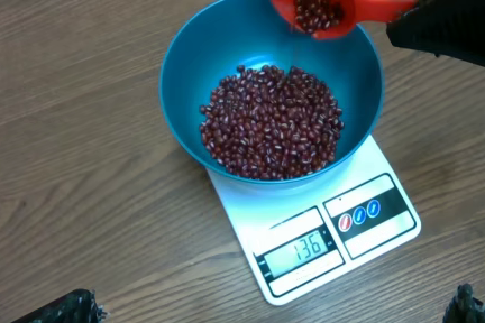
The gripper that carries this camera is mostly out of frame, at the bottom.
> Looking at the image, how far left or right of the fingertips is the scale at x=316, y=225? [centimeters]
Lining my fingers up with the scale at x=316, y=225 takes a sideways move of 3 cm right.
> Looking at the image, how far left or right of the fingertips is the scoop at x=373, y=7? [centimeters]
Lining my fingers up with the scoop at x=373, y=7 takes a sideways move of 6 cm right.
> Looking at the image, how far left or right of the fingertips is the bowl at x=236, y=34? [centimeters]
Lining my fingers up with the bowl at x=236, y=34 takes a sideways move of 4 cm left.
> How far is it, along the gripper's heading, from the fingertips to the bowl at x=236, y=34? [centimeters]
The approach depth from the fingertips to the bowl at x=236, y=34 is about 28 cm.
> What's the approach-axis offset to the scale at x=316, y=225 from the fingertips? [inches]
In the pointing direction, the distance still to close between the jaws and the scale at x=316, y=225 is 8 in.
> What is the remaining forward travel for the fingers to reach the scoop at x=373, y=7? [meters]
The remaining forward travel before the fingers are even with the scoop at x=373, y=7 is 0.17 m.
